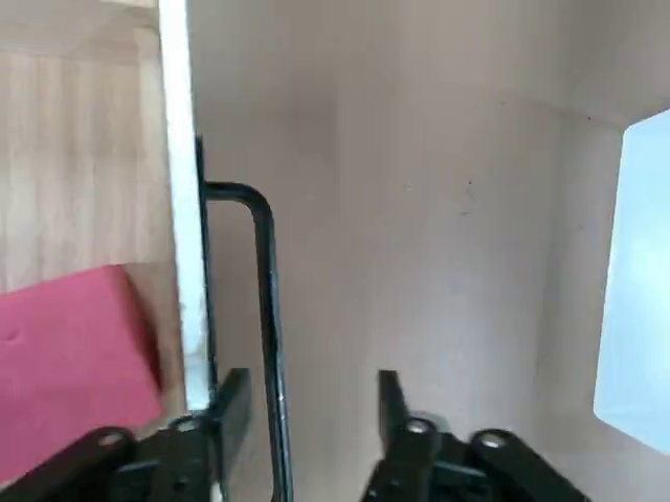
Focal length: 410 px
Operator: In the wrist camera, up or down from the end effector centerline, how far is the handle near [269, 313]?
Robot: Up 0.016 meters.
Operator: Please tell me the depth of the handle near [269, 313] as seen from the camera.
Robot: 0.203 meters.
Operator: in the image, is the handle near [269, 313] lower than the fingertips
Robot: No.
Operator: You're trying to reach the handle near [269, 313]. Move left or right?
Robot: Left.
